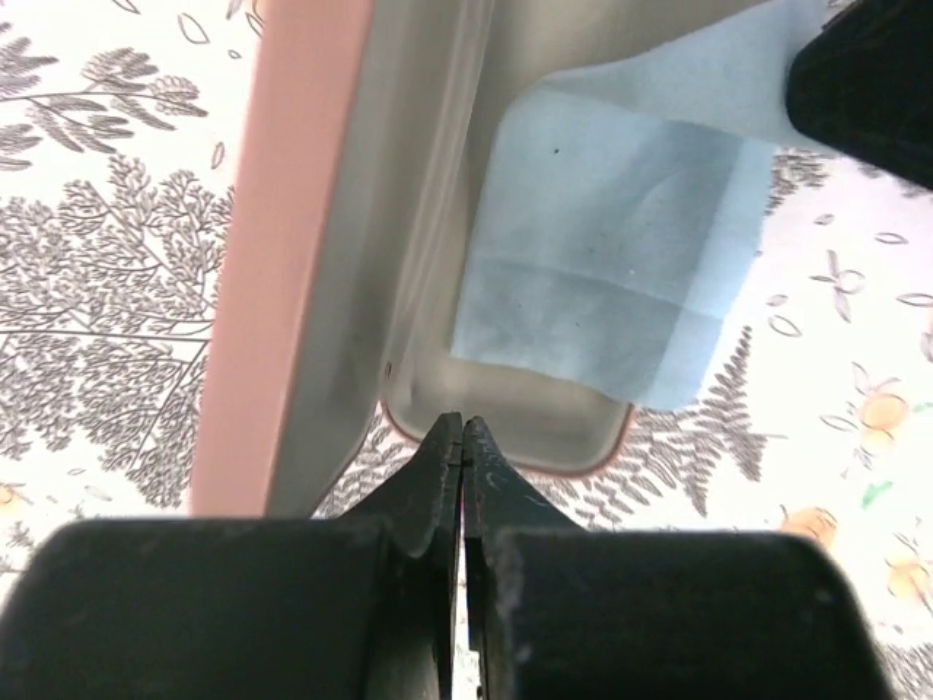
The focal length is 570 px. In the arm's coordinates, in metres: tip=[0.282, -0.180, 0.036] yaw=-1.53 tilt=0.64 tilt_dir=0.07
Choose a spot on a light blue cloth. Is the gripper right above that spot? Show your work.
Light blue cloth: at (614, 247)
Spot straight below the gripper: (461, 429)
Offset right in the picture ≈ 0.041 m
Offset up in the picture ≈ 0.046 m
Picture right, in the arm's axes = (cos(yaw), sin(yaw)) = (cos(-1.53), sin(-1.53)) = (0.041, -0.999)
Picture up, in the arm's axes = (-sin(yaw), cos(yaw)) = (0.999, 0.041)
Move = offset right × picture right + offset up × picture up = 0.041 × (0.041, -0.999) + 0.046 × (0.999, 0.041) = (0.048, -0.039) m
Target = tip + move = (0.282, -0.180) + (0.048, -0.039) = (0.330, -0.219) m
Length of the move = √(0.048² + (-0.039)²) = 0.062 m
Lined up (within 0.02 m)? 0.062 ≥ 0.02, so no
